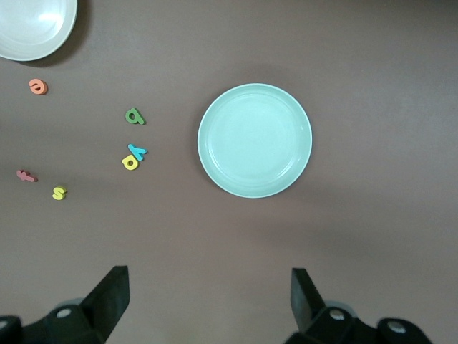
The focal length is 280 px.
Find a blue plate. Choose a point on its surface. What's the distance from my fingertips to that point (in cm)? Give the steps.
Where the fingertips would meet: pixel (212, 274), depth: about 16.4 cm
Blue plate: pixel (255, 135), depth: about 49.7 cm
Forward = object depth - fingertip depth = 49.7 - 16.4 = 33.3 cm
Right of the fingertips: about 5.4 cm
Down from the fingertips: about -12.7 cm
Straight-line distance = sqrt(forward^2 + right^2 + down^2) = sqrt(33.3^2 + 5.4^2 + (-12.7)^2) = 36.0 cm
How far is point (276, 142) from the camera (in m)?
0.499
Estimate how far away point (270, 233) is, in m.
0.545
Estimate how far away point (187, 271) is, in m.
0.565
